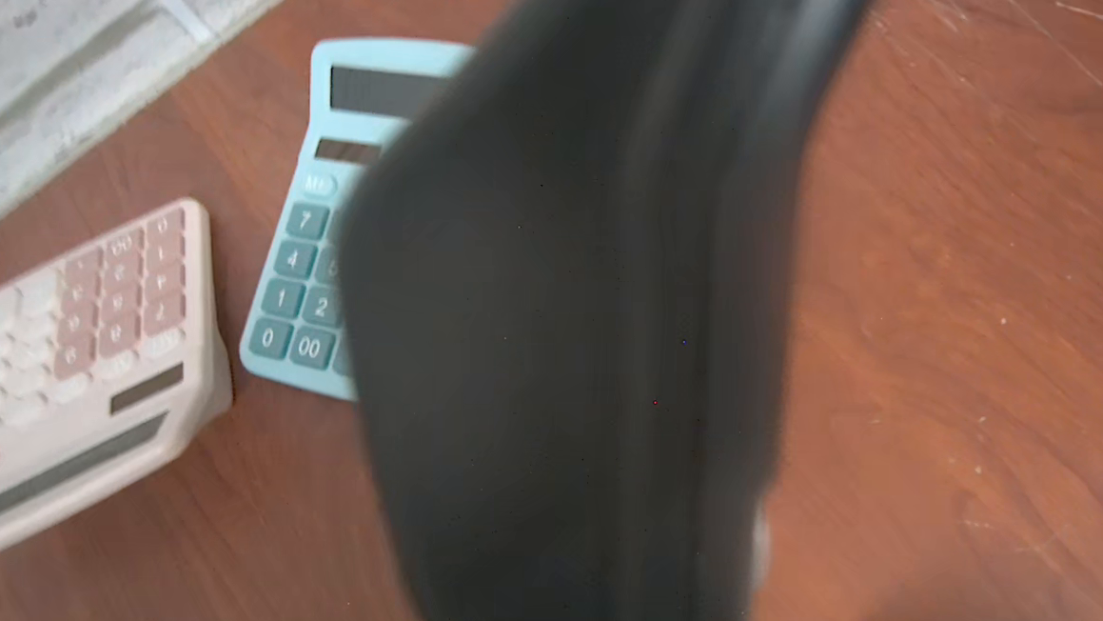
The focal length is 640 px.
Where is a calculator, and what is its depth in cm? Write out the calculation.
Position in the image: (376, 80)
Edge pixels: (281, 382), (396, 39)
Size in pixels = sqrt((396 - 281)^2 + (382 - 39)^2) = 362 px
Real size ≈ 15.0 cm
Depth = focal length * real size / size in pixels = 640 * 15.0 / 362 = 26.5 cm
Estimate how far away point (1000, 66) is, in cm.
27.8
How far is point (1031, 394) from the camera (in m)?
0.232
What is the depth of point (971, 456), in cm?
22.8
